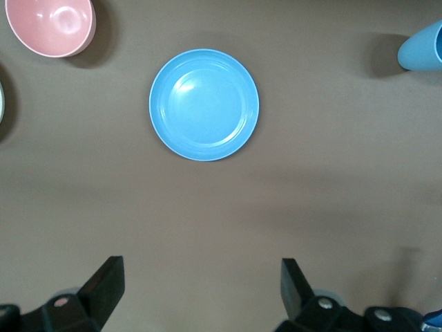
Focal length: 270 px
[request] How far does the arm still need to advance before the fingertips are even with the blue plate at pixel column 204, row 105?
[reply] Approx. 35.3 cm.
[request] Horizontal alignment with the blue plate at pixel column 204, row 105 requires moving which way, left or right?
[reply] Left.
